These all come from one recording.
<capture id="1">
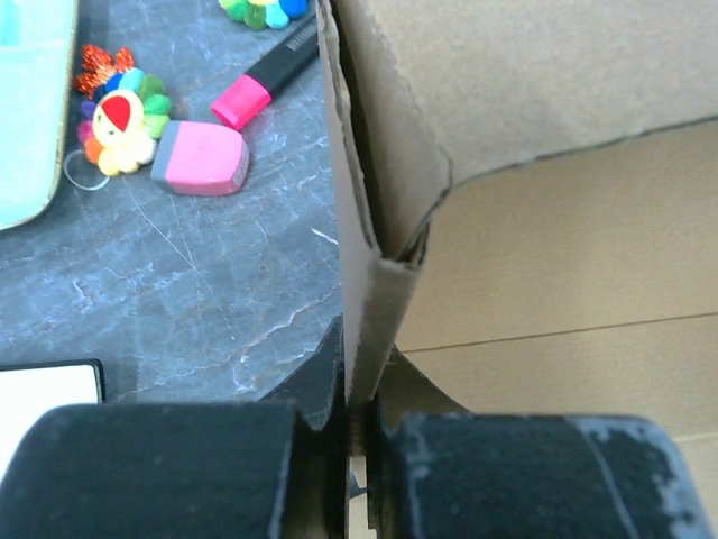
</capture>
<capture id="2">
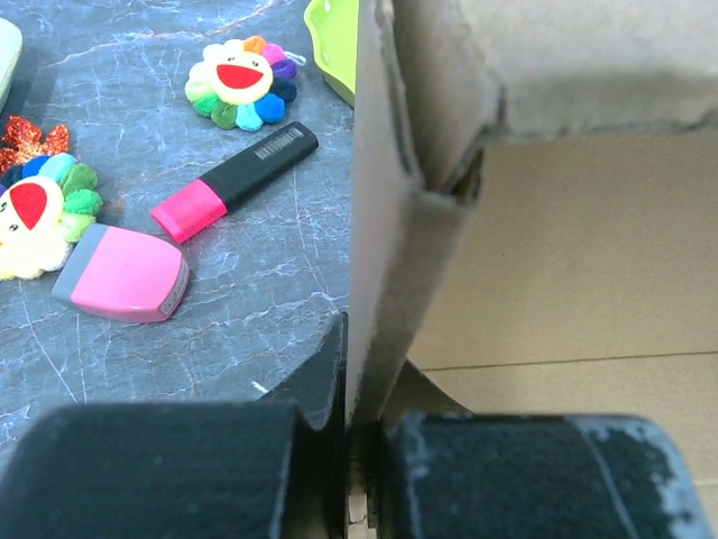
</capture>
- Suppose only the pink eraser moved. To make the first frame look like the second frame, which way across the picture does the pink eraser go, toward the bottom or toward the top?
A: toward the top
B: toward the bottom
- B
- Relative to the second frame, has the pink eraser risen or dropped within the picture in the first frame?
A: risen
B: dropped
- A
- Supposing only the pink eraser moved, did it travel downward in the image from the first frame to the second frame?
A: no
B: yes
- B
